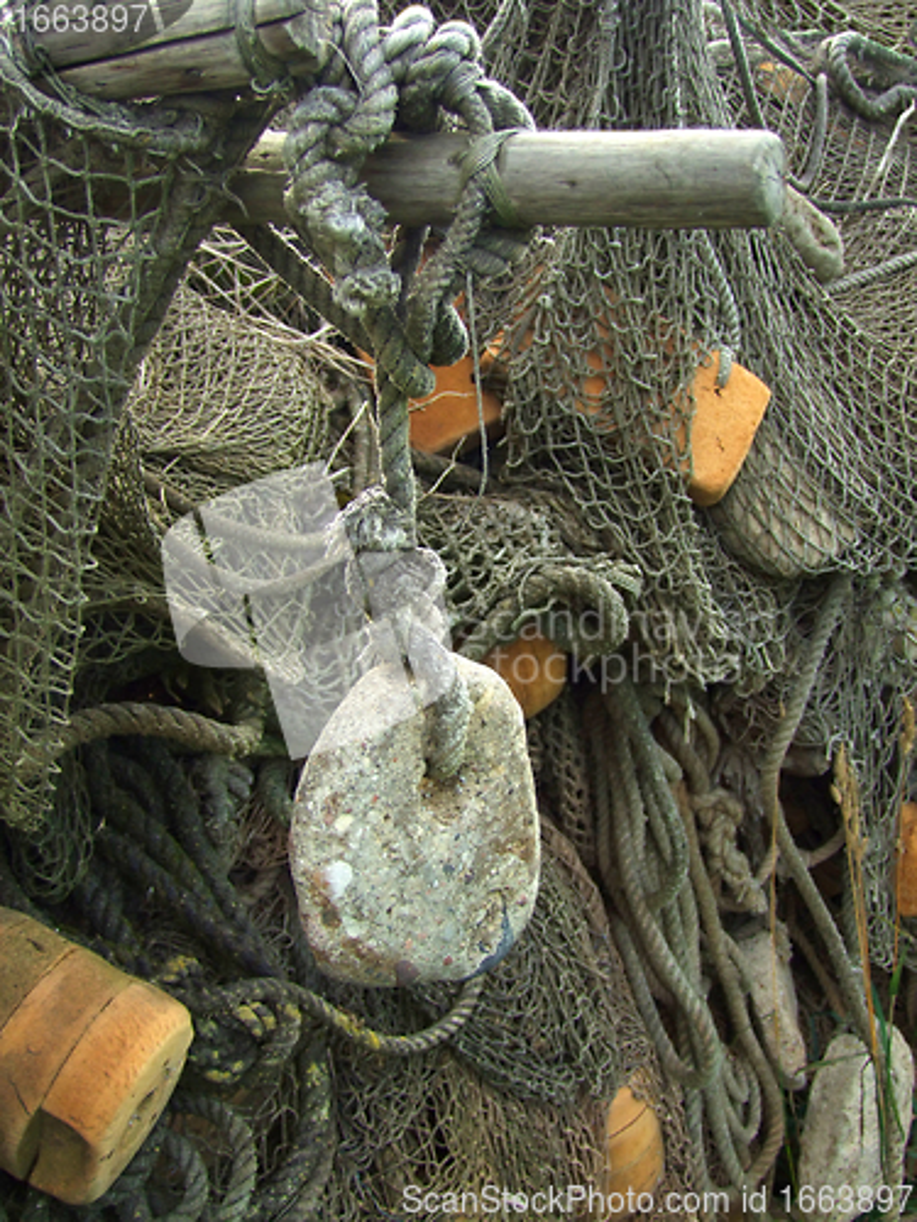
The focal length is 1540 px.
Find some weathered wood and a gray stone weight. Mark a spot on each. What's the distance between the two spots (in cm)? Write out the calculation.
Weathered wood: pixel (561, 179), depth ≈ 88.0 cm
Gray stone weight: pixel (414, 837), depth ≈ 98.6 cm
Offset in the image plane ≈ 40.2 cm
Depth offset = 98.6 - 88.0 = 10.6 cm
Total distance = sqrt(offset in the image plane^2 + depth offset^2) = sqrt(40.2^2 + 10.6^2) = 41.6 cm
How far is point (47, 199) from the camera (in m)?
0.94
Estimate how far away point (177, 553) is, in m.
1.23
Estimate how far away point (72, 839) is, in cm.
118.1
